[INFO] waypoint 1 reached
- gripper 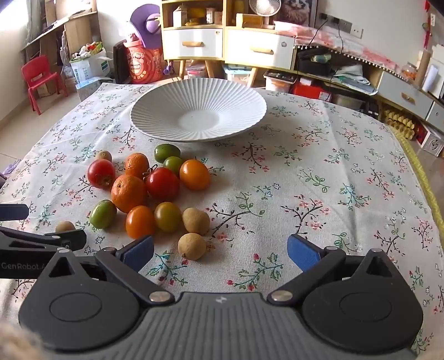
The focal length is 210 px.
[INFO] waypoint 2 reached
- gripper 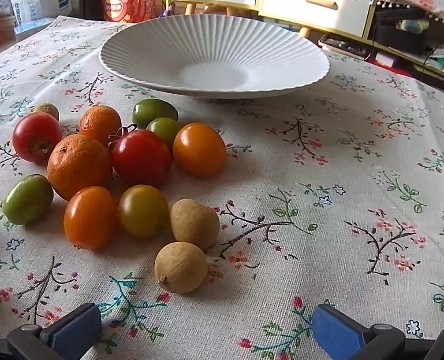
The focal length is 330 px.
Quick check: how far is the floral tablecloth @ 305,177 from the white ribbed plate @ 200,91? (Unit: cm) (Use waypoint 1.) ~24.0 cm.
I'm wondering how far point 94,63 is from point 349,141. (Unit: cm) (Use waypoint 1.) ~165.0 cm.
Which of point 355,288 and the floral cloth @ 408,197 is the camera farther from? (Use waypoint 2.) The floral cloth @ 408,197.
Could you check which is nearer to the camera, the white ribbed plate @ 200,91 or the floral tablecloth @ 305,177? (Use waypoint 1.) The floral tablecloth.
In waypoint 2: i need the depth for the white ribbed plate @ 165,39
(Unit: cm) ~32.7 cm.
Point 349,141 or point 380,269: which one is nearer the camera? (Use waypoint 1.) Point 380,269.
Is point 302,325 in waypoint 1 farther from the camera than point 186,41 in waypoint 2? No.
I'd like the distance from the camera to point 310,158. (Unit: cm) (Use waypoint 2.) ~23.2 cm.
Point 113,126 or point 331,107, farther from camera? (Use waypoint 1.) Point 331,107.
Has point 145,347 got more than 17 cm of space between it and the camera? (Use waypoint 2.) No.
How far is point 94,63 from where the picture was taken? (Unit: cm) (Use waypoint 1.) ~111.8 cm.
